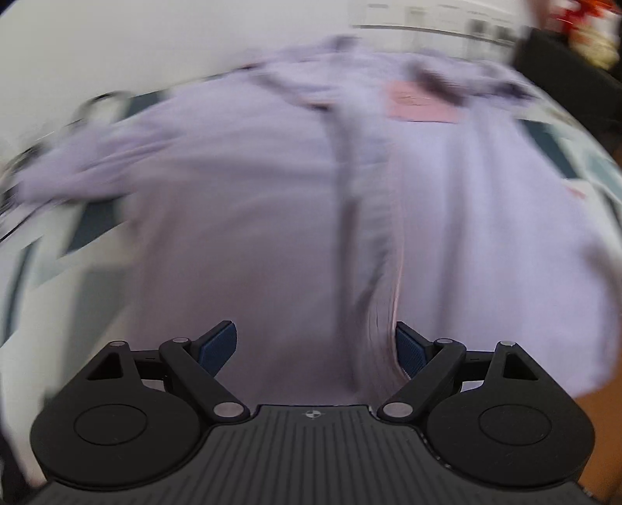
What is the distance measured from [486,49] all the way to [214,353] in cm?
78.1

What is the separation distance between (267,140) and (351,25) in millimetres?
378

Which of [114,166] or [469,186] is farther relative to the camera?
[114,166]

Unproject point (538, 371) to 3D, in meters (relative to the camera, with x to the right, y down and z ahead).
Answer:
(0.069, 0.036, 0.063)

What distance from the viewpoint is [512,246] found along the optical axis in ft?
0.627

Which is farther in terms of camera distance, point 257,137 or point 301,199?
point 257,137

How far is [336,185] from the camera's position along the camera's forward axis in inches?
9.31

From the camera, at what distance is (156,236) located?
218 millimetres

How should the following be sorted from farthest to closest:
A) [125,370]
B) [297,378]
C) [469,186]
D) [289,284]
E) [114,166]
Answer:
[114,166] > [469,186] > [289,284] > [297,378] > [125,370]

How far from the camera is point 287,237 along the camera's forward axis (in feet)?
0.693

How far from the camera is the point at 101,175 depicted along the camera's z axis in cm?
27.4

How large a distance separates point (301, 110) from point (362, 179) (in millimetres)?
144

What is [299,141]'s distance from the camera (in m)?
0.275

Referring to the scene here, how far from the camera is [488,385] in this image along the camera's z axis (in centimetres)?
6.1

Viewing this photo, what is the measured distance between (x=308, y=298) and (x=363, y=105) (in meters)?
0.242

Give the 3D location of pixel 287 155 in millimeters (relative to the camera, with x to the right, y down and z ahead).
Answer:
(-24, -96, 263)

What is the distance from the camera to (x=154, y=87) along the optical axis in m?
0.447

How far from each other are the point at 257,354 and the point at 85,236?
0.251 meters

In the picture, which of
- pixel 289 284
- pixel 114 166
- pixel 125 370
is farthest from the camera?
pixel 114 166

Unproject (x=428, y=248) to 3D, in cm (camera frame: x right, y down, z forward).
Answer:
(8.4, -0.6, 19.8)

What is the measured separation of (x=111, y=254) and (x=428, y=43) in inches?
26.58

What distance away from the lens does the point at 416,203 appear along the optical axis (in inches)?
8.66

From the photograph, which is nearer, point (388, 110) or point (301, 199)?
point (301, 199)
